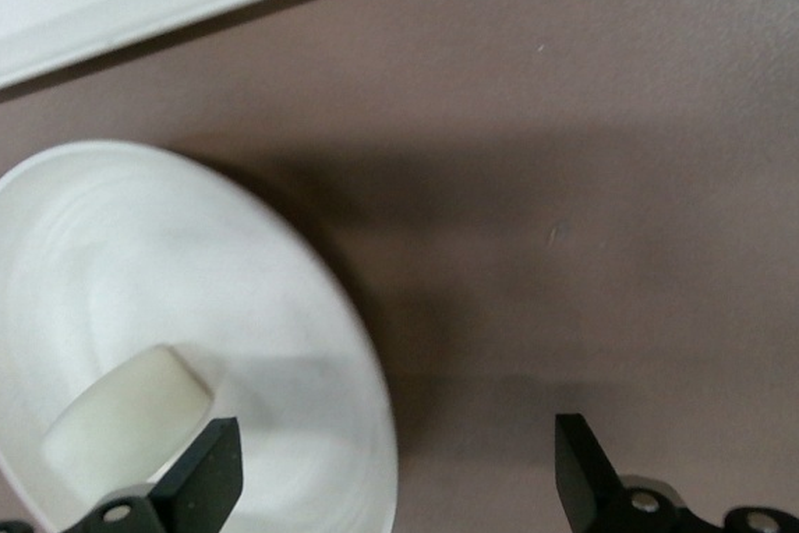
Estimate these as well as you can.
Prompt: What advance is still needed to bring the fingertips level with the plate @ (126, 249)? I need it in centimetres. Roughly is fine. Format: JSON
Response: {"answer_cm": 5}

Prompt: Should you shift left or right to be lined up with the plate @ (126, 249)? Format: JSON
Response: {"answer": "left"}

